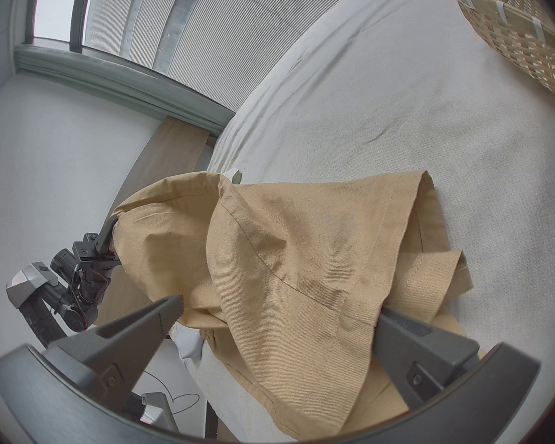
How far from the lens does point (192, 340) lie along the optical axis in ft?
1.15

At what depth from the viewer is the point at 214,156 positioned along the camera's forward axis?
1079 mm

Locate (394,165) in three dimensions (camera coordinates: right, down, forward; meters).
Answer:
(0.116, -0.054, 0.148)

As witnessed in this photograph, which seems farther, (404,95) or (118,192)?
(118,192)

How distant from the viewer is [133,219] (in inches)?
7.00

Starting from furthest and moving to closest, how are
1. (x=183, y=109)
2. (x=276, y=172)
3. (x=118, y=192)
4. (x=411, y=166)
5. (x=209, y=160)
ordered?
(x=209, y=160) > (x=183, y=109) > (x=118, y=192) > (x=276, y=172) > (x=411, y=166)

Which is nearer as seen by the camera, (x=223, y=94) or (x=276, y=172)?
(x=276, y=172)

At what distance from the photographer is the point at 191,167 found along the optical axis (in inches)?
42.83

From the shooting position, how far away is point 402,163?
141 mm

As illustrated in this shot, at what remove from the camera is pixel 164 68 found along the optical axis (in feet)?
2.66

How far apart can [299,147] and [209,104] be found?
117.7 cm

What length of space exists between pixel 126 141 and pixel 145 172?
356 millimetres

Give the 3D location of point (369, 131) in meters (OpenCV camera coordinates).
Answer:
(0.113, -0.107, 0.180)

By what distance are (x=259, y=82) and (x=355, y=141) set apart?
46.43 inches

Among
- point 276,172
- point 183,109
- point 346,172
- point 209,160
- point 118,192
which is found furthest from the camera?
point 209,160

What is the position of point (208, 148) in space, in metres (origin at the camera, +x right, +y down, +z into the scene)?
(-0.589, -0.626, 1.323)

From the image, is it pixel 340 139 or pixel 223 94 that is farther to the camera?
pixel 223 94

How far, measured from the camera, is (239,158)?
1.893ft

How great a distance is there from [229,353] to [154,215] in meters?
0.25

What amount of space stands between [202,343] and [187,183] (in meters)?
0.39

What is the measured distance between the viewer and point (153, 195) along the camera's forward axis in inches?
7.53

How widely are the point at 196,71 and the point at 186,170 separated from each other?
737 millimetres

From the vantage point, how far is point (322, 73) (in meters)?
0.30
